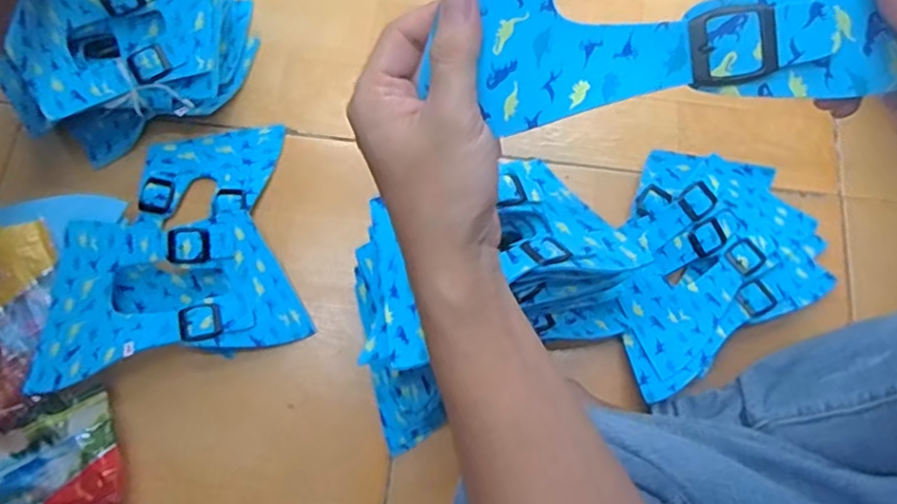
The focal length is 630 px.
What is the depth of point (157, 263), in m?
0.53
